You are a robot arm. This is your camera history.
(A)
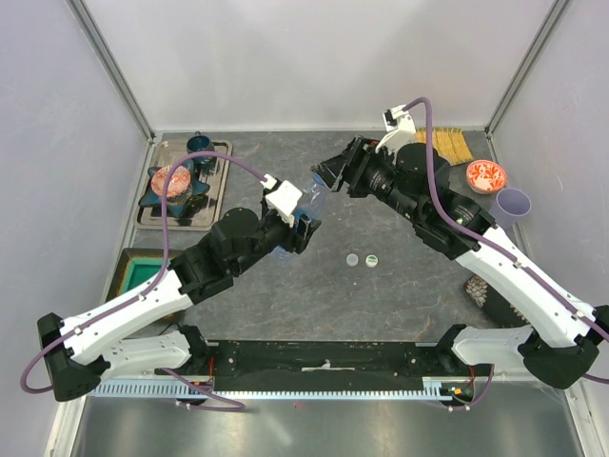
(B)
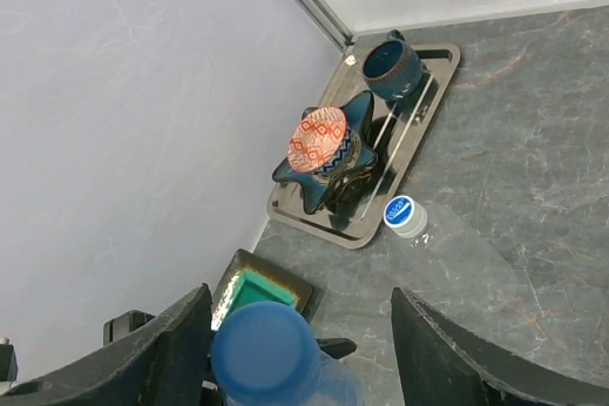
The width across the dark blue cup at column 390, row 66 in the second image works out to 3.7 inches.
